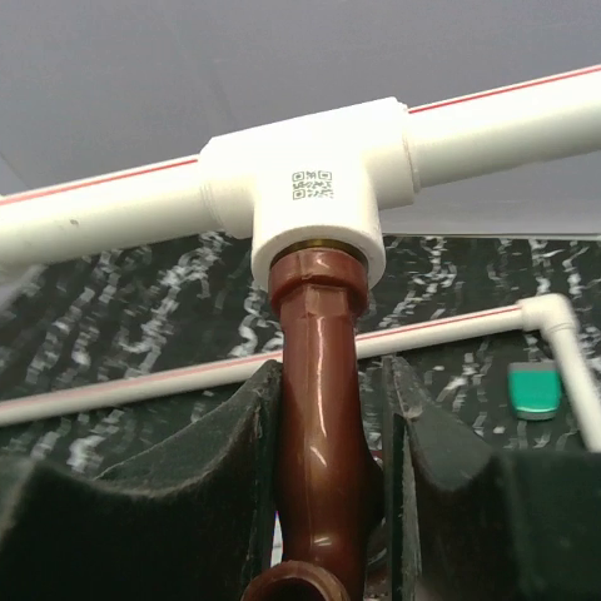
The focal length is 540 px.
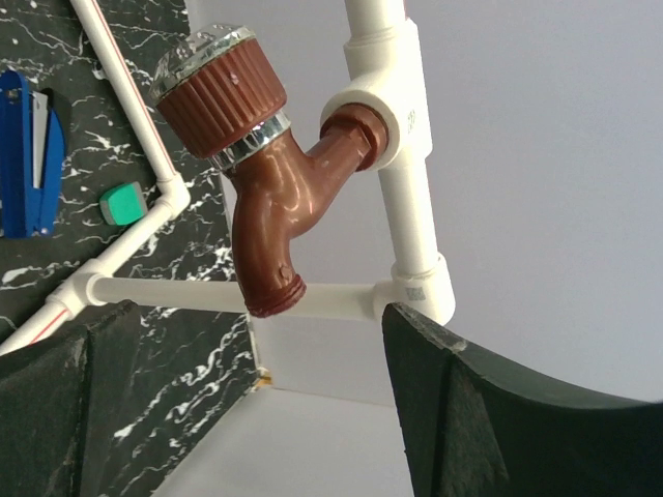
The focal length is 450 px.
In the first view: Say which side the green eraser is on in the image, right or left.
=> right
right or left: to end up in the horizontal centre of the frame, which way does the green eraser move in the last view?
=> right
